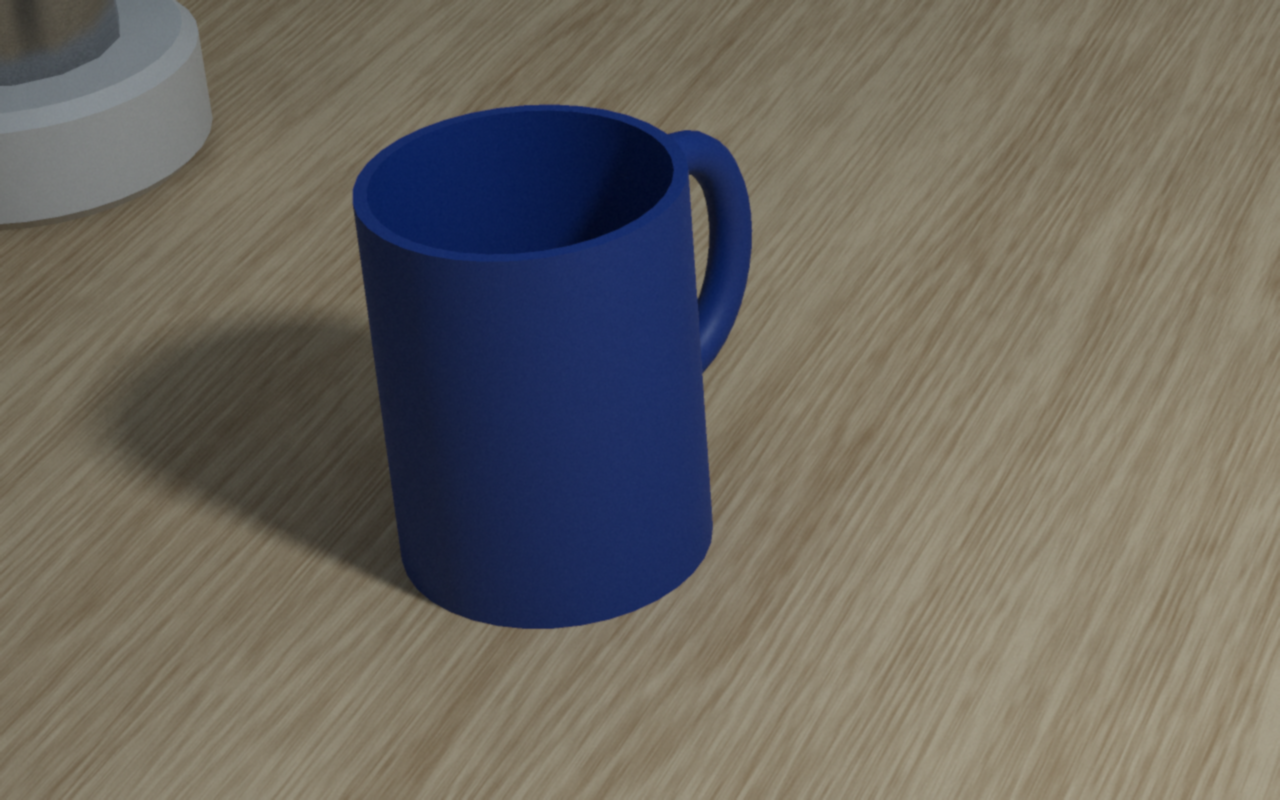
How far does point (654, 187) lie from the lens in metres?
0.628

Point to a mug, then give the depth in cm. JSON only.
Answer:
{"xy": [548, 355], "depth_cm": 59.0}

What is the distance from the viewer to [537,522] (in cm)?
61.1

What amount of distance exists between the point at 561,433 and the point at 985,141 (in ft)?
0.806

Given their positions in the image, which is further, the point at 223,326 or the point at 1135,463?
the point at 223,326

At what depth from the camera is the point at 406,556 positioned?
64.1 cm

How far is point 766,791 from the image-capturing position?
574mm

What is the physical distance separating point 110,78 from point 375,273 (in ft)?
0.740

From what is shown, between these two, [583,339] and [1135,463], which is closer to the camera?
[583,339]

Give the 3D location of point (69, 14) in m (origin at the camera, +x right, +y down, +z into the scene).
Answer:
(-0.155, -0.105, 0.796)

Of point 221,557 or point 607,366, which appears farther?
point 221,557

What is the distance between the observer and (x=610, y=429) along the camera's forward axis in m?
0.603

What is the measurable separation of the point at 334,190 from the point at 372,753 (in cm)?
25.2

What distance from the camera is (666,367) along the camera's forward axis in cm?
60.7

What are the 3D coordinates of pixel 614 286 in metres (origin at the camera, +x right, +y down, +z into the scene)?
(-0.005, -0.023, 0.587)

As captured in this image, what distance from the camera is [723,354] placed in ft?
2.353

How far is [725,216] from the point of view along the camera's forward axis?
664mm

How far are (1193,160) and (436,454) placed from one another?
27.1 centimetres
